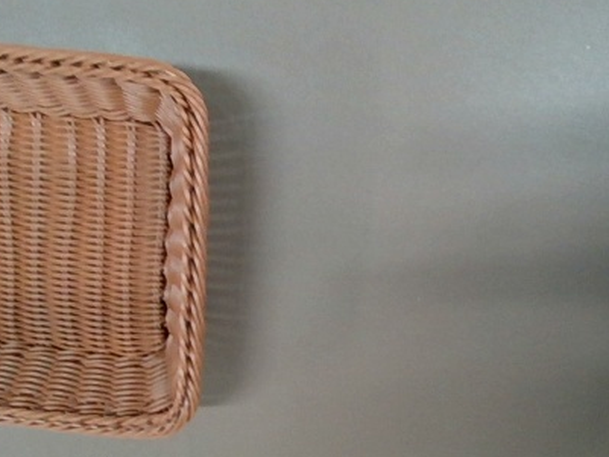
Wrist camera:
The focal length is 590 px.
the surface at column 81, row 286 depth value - 43.7 cm
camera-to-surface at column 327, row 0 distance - 40.3 cm
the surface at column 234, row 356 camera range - 44.6 cm
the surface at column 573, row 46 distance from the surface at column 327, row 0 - 16.9 cm
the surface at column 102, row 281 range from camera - 43.6 cm
